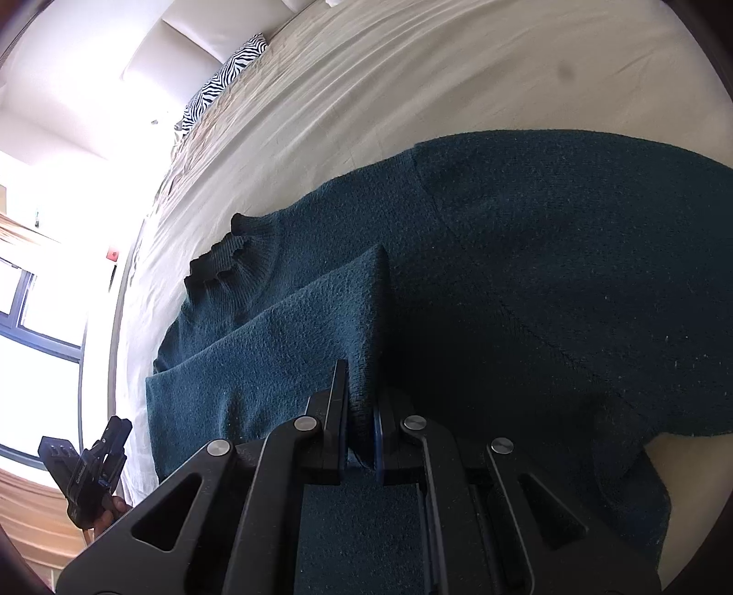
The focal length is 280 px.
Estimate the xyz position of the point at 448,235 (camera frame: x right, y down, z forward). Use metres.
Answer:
(0.042, -0.029, 0.127)

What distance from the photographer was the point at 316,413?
8.4cm

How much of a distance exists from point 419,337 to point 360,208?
3.43 inches

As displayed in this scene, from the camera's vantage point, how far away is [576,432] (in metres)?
0.072

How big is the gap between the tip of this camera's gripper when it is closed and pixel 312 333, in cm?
3.8

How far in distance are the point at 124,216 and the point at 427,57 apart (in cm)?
241.8

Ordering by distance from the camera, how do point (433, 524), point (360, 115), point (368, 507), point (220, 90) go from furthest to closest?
1. point (220, 90)
2. point (360, 115)
3. point (368, 507)
4. point (433, 524)

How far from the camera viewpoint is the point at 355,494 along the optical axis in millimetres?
116

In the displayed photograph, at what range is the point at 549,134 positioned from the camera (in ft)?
0.339

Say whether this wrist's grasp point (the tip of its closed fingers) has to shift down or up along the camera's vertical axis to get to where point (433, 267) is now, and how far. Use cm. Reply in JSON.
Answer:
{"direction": "up", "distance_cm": 5.0}

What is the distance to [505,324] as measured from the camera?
4.01 inches

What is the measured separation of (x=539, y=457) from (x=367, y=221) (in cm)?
14.6

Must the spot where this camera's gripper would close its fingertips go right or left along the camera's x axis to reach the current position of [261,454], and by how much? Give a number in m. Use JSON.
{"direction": "left", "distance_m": 0.025}

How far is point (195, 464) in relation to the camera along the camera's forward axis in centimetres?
5.4

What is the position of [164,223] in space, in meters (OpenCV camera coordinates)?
(-0.451, -0.172, 0.530)

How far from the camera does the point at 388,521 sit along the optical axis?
10.1 cm

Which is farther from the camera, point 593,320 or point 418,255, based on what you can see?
point 418,255

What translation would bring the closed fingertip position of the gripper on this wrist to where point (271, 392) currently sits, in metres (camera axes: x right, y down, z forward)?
(-0.056, 0.023, 0.036)

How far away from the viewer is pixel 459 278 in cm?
11.9

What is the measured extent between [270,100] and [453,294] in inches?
17.84

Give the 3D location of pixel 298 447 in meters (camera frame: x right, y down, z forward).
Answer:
(-0.016, 0.039, 0.065)

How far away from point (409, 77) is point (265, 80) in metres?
0.513

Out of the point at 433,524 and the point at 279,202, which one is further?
the point at 279,202

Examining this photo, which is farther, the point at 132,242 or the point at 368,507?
the point at 132,242

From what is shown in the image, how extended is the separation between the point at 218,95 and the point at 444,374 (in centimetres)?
140.4

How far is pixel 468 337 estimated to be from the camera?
0.110m

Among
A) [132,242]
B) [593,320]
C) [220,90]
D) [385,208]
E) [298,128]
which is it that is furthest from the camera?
[132,242]
